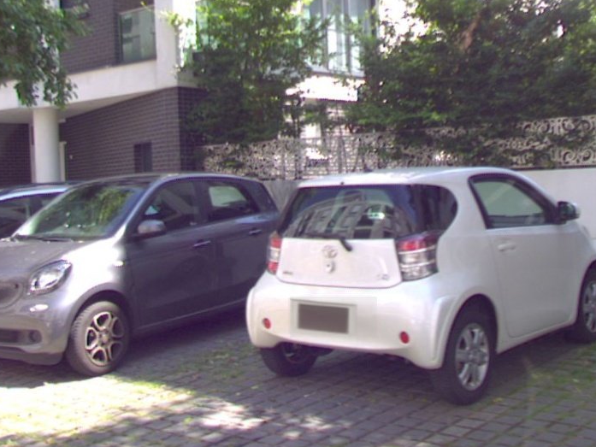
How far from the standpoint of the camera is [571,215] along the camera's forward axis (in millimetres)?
6426

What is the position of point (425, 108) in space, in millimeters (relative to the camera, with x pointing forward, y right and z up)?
(11485, 1711, 1512)

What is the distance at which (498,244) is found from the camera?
5.62 metres

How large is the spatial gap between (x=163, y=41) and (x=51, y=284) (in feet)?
30.1

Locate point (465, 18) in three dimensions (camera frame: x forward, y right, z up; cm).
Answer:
(1130, 223, 266)

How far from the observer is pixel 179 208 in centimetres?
807

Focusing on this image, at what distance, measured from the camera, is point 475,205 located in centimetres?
562

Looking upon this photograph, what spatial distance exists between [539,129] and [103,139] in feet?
33.3

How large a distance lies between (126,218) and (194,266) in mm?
800

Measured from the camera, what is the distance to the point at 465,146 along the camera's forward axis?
37.0ft

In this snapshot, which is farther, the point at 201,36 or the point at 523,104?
the point at 201,36

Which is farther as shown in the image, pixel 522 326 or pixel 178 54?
pixel 178 54

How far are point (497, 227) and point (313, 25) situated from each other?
9.10 metres

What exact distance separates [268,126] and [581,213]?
8.41 meters

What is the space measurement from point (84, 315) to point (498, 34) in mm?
7169

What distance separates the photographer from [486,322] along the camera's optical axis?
17.9ft

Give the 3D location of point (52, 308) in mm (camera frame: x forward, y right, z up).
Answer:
(6445, -1856, -618)

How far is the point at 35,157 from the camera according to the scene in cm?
1801

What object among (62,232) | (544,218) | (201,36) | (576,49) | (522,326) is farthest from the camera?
(201,36)

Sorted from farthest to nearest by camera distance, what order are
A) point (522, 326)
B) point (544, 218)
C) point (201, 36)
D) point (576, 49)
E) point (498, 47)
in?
point (201, 36)
point (498, 47)
point (576, 49)
point (544, 218)
point (522, 326)

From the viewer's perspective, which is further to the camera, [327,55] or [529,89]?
[327,55]

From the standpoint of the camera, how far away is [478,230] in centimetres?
552

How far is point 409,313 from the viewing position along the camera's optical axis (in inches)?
202
